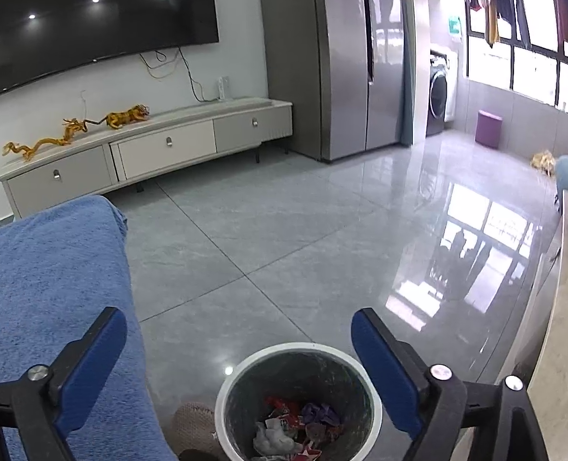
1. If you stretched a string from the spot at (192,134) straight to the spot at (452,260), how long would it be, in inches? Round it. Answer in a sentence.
The real-world distance between the spot at (192,134) and the spot at (452,260) is approximately 58 inches.
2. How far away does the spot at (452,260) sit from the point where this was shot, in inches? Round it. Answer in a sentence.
The depth of the spot at (452,260) is 43 inches.
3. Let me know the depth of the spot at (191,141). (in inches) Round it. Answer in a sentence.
From the lens, the spot at (191,141) is about 62 inches away.
